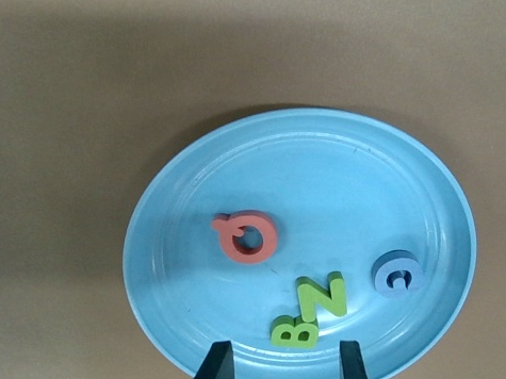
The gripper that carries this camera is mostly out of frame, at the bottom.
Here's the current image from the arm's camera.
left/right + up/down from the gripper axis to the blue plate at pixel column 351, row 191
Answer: 0.03m to the right and 0.06m up
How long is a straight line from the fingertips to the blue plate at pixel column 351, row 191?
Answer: 0.11m
